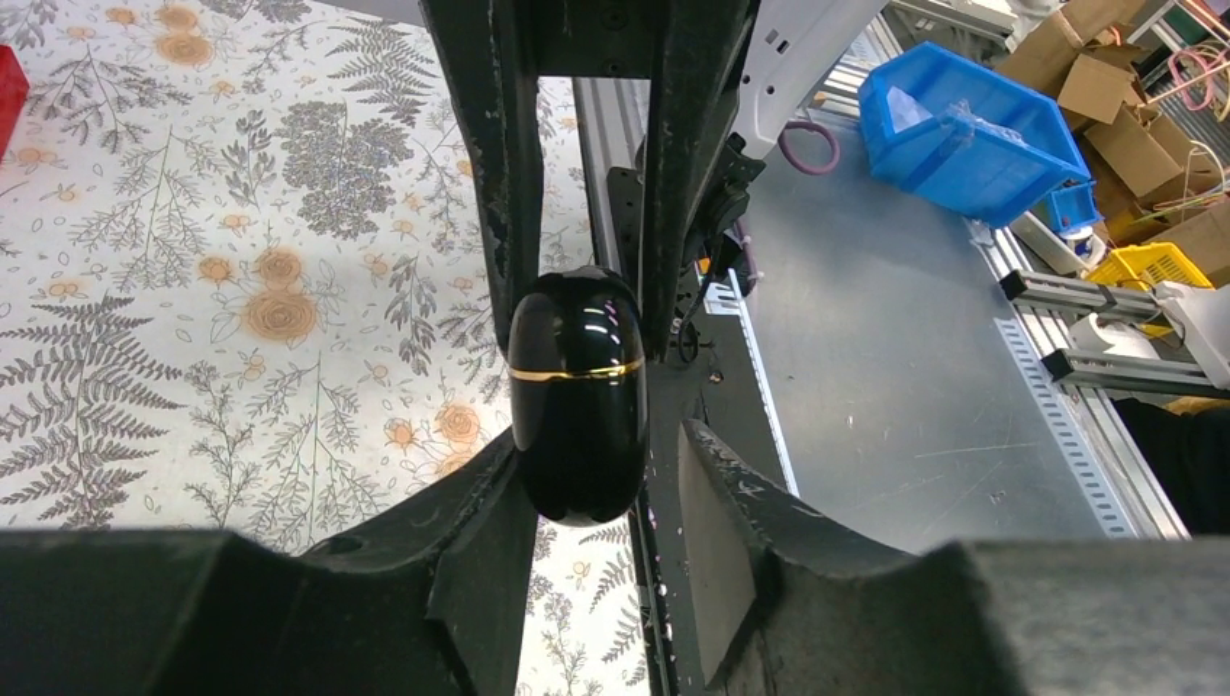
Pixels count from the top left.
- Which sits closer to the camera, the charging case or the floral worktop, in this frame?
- the charging case
